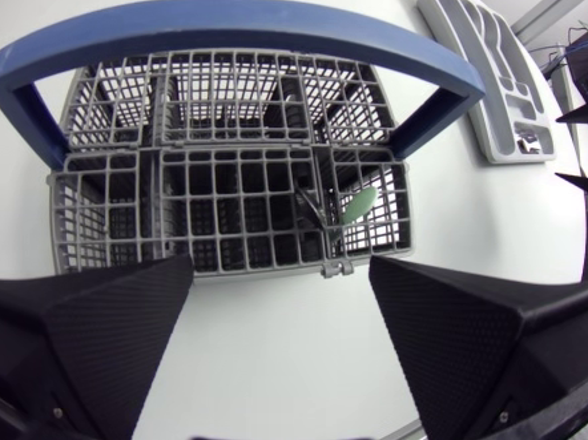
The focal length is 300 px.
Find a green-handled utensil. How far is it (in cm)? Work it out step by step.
Pixel: (354, 208)
Opposite edges: (343, 225), (375, 187)
Apparent span = √((375 − 343)² + (225 − 187)²) = 50 px
Real span ≈ 2.7 cm
Depth = focal length × real span ÷ apparent span = 300 × 2.7 ÷ 50 = 16.2 cm
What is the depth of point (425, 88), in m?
0.392
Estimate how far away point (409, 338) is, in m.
0.078
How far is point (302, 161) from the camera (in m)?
0.175
